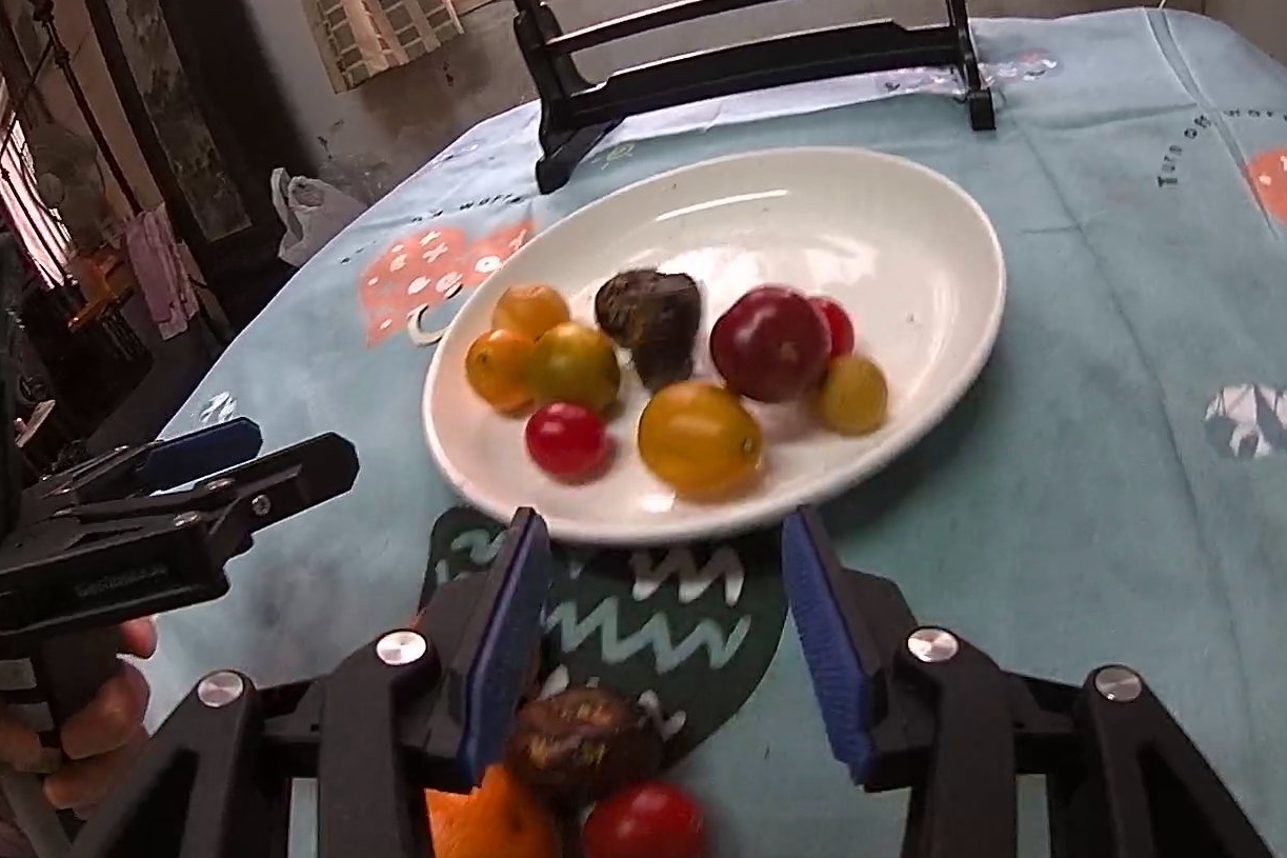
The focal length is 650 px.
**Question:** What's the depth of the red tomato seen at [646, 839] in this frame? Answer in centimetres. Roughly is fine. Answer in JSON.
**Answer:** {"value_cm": 12}

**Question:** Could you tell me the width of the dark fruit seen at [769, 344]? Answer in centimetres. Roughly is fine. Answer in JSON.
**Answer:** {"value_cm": 4}

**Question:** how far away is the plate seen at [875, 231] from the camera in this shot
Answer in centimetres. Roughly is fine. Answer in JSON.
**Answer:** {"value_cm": 30}

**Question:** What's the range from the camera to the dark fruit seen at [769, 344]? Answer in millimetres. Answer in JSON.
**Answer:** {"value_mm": 200}

